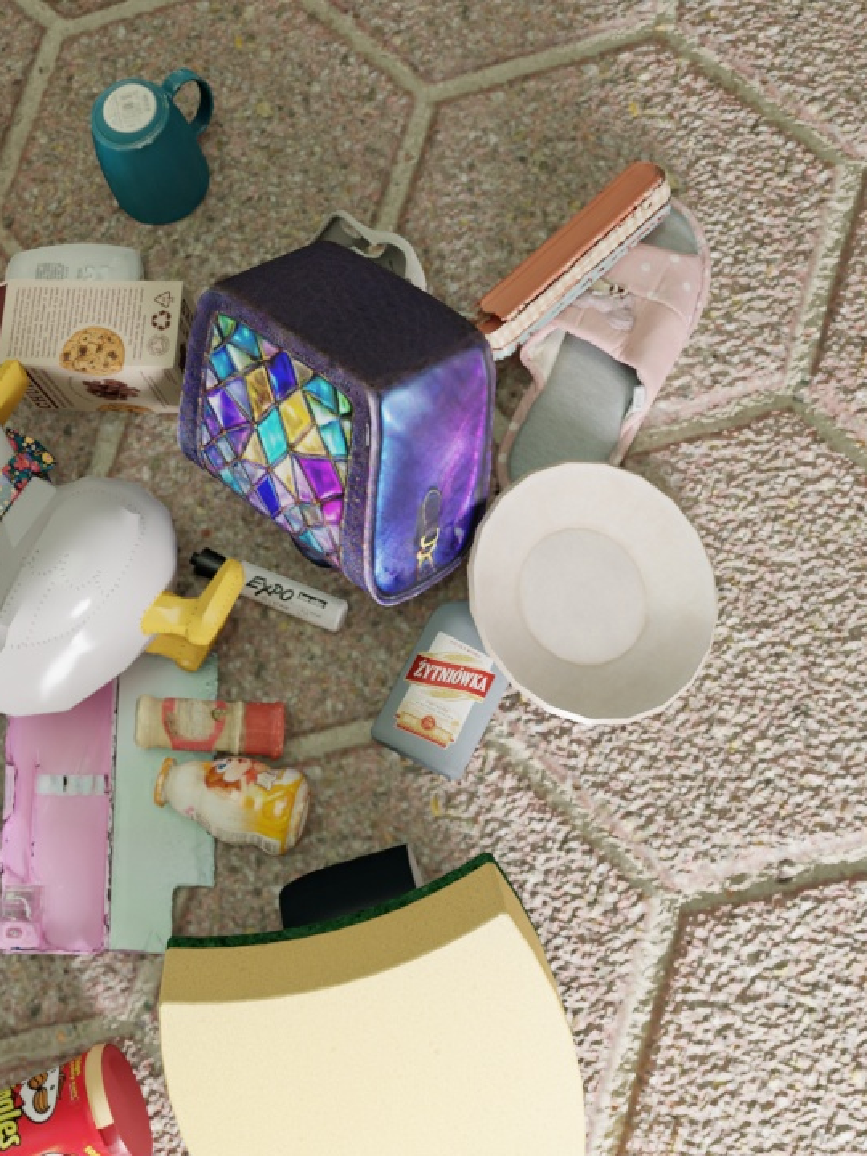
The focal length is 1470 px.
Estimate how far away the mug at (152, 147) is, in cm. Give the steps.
Edge pixels: (172, 72), (171, 223)
Actual size ~ 12.1 cm
Size in pixels = sqrt((172 - 171)**2 + (223 - 72)**2) = 151 px
Distance from the camera = focal length * actual size / size in pixels = 1470 * 12.1 / 151 = 117.8 cm
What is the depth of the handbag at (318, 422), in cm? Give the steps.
Edge pixels: (377, 261), (377, 603)
Actual size ~ 24.0 cm
Size in pixels = 603 - 261 = 342 px
Distance from the camera = focal length * actual size / size in pixels = 1470 * 24.0 / 342 = 103.2 cm
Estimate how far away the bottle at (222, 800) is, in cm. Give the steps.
Edge pixels: (156, 780), (308, 817)
Actual size ~ 11.1 cm
Size in pixels = sqrt((308 - 156)**2 + (817 - 780)**2) = 156 px
Distance from the camera = focal length * actual size / size in pixels = 1470 * 11.1 / 156 = 104.6 cm
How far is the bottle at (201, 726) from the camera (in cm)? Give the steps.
Edge pixels: (135, 723), (285, 731)
Actual size ~ 10.9 cm
Size in pixels = sqrt((285 - 135)**2 + (731 - 723)**2) = 150 px
Distance from the camera = focal length * actual size / size in pixels = 1470 * 10.9 / 150 = 106.8 cm
